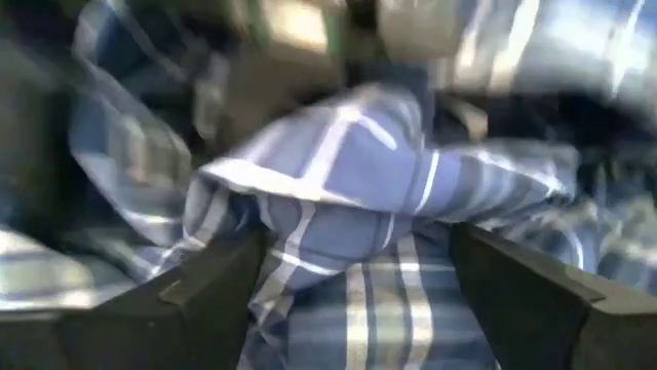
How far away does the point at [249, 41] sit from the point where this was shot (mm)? 83 mm
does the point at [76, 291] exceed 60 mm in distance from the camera yes
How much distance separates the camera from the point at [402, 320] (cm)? 9.7 cm
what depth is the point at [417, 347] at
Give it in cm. 9.5 cm
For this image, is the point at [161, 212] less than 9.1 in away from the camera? yes
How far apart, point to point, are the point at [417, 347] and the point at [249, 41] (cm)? 9.5 cm
